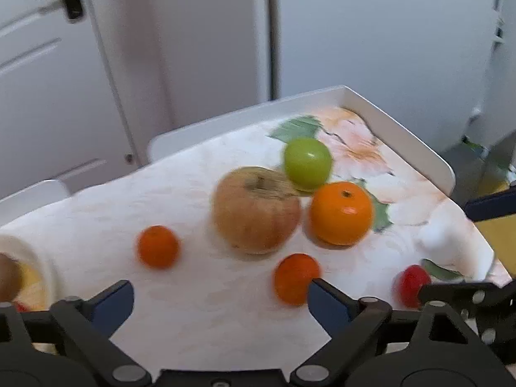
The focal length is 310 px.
If you covered the right half of this photo with your hand, would most of the glossy big orange at 341,208 still be visible?

no

A lid slides in horizontally and hides the glossy big orange at 341,208 only after hiding the pale peeled-looking fruit at 256,202. From which side of the image does it enter: left or right?

left

